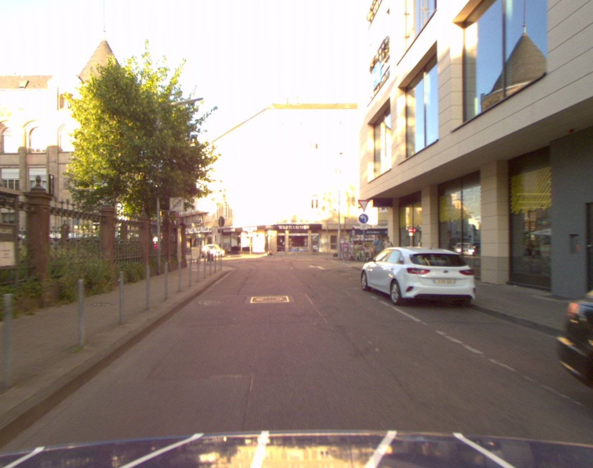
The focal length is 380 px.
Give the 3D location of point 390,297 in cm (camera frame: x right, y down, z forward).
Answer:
(234, 162, 968)

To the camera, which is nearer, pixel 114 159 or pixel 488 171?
pixel 488 171

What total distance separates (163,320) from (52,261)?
381 cm

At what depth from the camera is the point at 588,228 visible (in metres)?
8.94

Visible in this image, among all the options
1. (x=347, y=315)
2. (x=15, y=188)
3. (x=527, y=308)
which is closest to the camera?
(x=347, y=315)

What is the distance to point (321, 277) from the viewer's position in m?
17.8

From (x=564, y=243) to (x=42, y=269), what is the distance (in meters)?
11.9

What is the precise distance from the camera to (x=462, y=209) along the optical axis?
1505cm

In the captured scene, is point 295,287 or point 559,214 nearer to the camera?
point 559,214

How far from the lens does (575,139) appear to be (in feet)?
30.4

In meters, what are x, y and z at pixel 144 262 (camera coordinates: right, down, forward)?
(-5.98, 1.11, 14.19)

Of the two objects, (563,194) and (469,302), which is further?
(563,194)

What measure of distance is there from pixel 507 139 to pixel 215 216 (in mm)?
51998

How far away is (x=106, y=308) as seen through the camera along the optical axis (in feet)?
27.5

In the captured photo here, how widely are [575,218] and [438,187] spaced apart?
25.6 feet

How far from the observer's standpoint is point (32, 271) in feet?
24.1

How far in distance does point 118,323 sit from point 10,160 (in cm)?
4832

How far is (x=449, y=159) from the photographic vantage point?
481 inches

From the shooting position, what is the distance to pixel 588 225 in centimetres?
894

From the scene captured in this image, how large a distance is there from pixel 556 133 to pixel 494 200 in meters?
3.68

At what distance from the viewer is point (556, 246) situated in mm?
9777

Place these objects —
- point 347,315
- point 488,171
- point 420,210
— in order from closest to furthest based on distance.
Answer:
point 347,315 < point 488,171 < point 420,210

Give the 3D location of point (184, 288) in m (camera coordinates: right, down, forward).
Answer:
(-3.89, 1.88, 12.63)
